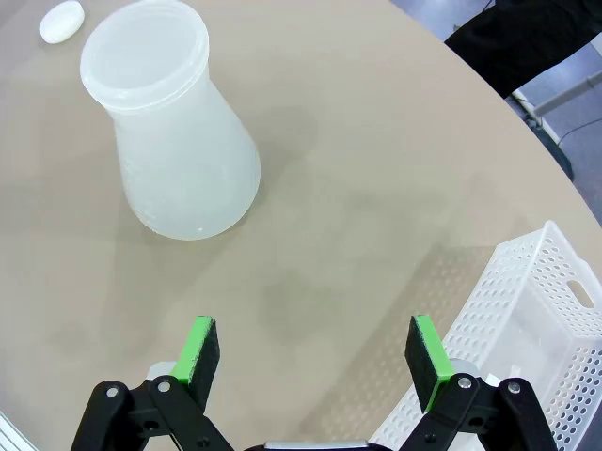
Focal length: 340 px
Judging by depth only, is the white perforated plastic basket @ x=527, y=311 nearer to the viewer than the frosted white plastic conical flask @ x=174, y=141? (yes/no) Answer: no
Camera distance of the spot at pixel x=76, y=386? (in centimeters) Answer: Around 21.7 cm.
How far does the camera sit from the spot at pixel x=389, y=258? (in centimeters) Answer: Looks like 27.7 cm.
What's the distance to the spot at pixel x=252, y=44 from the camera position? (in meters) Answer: Around 0.281 m.
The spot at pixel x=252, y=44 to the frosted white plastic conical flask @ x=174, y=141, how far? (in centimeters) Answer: Around 20.4 cm, point to point.
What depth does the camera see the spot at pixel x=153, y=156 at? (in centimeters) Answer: 13.7 cm.
